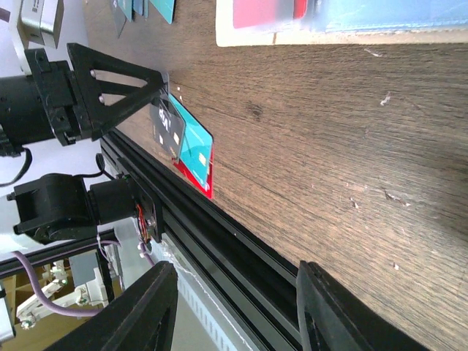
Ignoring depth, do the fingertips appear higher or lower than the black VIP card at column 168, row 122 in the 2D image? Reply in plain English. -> The fingertips are lower in the 2D image.
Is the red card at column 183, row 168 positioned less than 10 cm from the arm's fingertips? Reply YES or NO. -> NO
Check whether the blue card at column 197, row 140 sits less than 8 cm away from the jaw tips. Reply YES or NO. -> NO
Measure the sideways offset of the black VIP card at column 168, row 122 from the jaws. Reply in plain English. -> To be in line with the black VIP card at column 168, row 122, the fingertips should slide 7.0 cm left.
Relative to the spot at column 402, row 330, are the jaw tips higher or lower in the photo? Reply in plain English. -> In the photo, the jaw tips appear higher than the spot at column 402, row 330.
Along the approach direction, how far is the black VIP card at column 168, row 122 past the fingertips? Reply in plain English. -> Projected onto the approach axis, the distance from the fingertips to the black VIP card at column 168, row 122 comes to 21.7 cm.
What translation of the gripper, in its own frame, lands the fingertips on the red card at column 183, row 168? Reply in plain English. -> The hand-frame displacement from the fingertips to the red card at column 183, row 168 is 5.4 cm left, 4.5 cm down and 19.3 cm forward.
